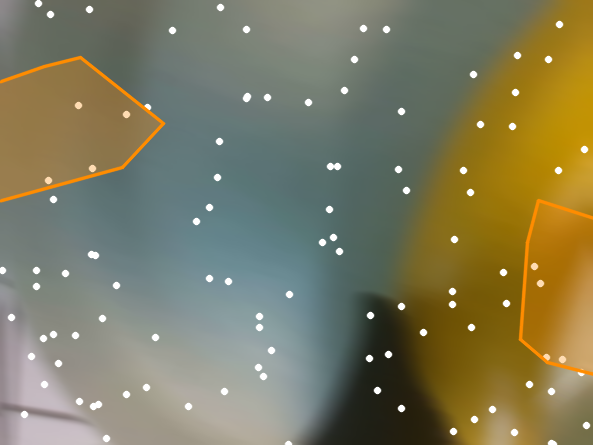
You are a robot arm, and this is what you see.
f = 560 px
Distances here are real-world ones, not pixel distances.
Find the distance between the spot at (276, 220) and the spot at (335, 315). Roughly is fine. roughly 3 cm
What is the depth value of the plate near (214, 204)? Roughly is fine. roughly 15 cm
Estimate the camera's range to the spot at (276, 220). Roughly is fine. roughly 15 cm
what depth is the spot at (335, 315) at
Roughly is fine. roughly 16 cm
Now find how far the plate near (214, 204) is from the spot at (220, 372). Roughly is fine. roughly 5 cm
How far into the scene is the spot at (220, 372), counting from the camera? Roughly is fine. roughly 17 cm
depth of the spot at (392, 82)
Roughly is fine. roughly 15 cm
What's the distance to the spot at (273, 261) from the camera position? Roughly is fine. roughly 16 cm
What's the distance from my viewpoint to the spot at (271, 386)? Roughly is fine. roughly 17 cm
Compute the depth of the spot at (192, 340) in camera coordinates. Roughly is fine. roughly 16 cm
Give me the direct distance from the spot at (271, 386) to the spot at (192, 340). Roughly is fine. roughly 3 cm
